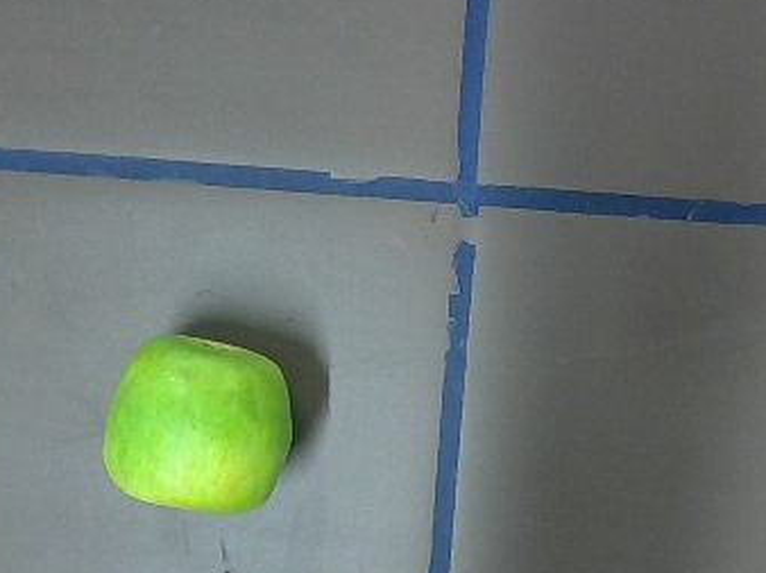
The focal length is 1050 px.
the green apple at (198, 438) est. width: 76 mm
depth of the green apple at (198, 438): 431 mm
